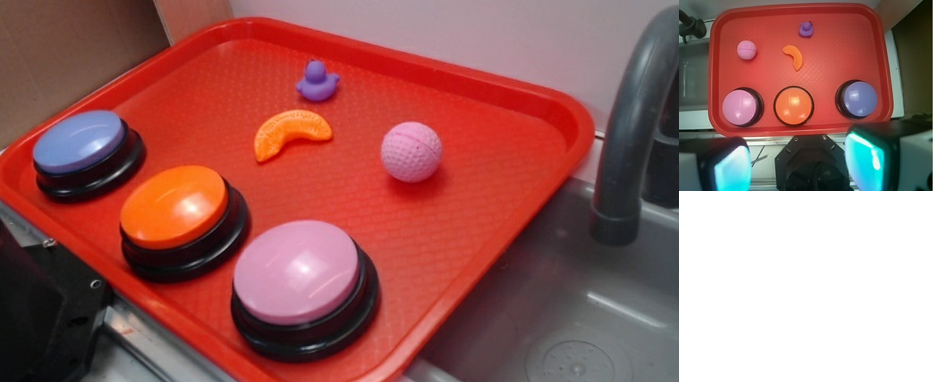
Input: Next, the distance between the orange button at (793, 105) and point (789, 49). Answer in m. Just the number.
Output: 0.127
Input: Depth estimate for point (856, 78), please. Answer in m. Just the number.
Output: 0.299
Input: Work out how far the orange button at (793, 105) is from the camera's viewpoint. Answer in m. Just the number.
Output: 0.255
Input: Range to point (883, 82)? Answer in m. Just the number.
Output: 0.293
Input: what depth is point (789, 49) at
Answer in m. Just the number.
Output: 0.289
Input: From the camera's point of view, is point (787, 96) more than 0.15 meters away?
Output: Yes.
Input: need distance point (779, 179) to point (856, 78)
Answer in m. Just the number.
Output: 0.270
Input: What is the depth value of point (905, 17)? Answer in m. Just the number.
Output: 0.270
